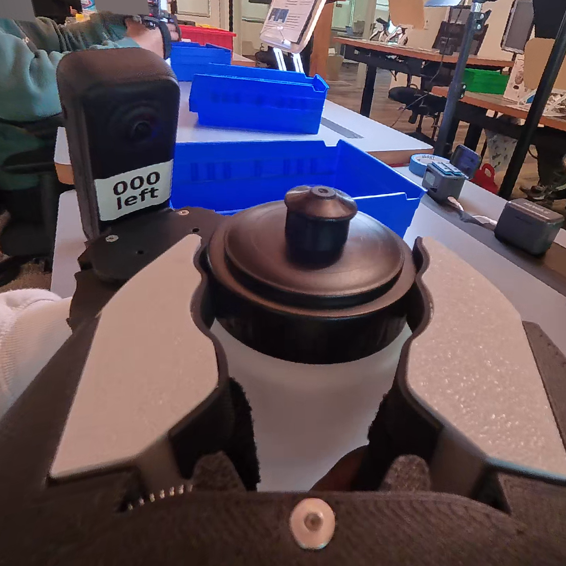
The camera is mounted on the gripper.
**Question:** Please determine how far apart the point at 283,462 and the point at 561,306 are. Answer in meters.
**Answer:** Somewhere around 0.392 m.

**Question:** For this image, is the point at 270,299 less than 0.2 m away from the camera?
**Answer:** Yes.

**Question:** Is the point at 443,441 out past 0.11 m from the camera?
**Answer:** No.

**Question:** Can you tell how far the point at 561,306 is from the camera, in meters?
**Answer:** About 0.439 m.

**Question:** Camera-to-point at 491,386 range, in meters?
**Answer:** Its depth is about 0.073 m.

**Question:** how far is it the point at 443,441 to the point at 305,25
Answer in meters.
**Answer:** Close to 1.089 m.

**Question:** dist the point at 374,144 to the point at 270,299, in meters?
**Answer:** Estimated: 0.810 m.

**Question:** depth from camera for the point at 374,144
Answer in meters.
**Answer:** The depth is 0.817 m.

